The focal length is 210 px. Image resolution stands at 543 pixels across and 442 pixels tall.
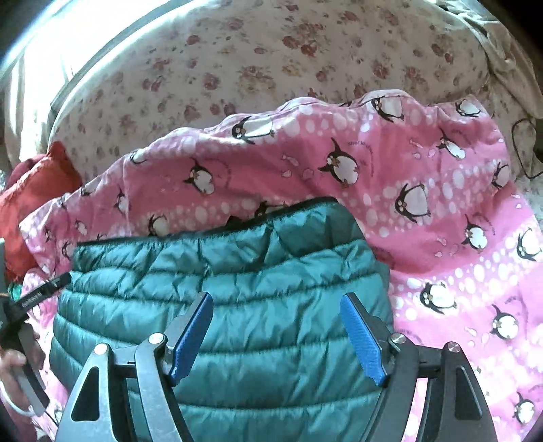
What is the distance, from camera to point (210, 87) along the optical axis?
236mm

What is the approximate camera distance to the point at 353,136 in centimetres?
21.7

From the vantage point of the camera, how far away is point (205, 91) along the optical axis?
0.239 meters

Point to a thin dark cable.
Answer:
(513, 139)

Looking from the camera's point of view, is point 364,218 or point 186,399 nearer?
point 186,399

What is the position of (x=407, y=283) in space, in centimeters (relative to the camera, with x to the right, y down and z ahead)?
(16.8, 5.3, 22.1)

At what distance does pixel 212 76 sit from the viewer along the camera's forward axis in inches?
9.01

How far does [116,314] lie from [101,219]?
11.80 inches

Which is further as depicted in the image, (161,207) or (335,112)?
(161,207)

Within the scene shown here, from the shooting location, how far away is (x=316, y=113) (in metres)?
0.206

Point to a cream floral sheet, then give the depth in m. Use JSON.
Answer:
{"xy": [238, 68], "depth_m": 0.221}

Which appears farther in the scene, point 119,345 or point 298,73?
point 298,73

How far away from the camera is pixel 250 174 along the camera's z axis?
0.825ft

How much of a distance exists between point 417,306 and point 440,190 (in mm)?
153

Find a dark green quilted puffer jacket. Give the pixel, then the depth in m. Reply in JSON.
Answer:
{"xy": [221, 272], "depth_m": 0.192}

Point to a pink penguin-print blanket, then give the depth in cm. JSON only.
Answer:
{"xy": [441, 204], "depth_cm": 21.0}

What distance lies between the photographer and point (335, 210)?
19.3cm

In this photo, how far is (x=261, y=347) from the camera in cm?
13.3

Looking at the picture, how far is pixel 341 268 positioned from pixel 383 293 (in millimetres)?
41

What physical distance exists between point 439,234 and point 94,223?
0.620 meters

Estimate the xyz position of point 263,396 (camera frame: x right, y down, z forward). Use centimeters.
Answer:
(-0.7, 10.5, 11.3)
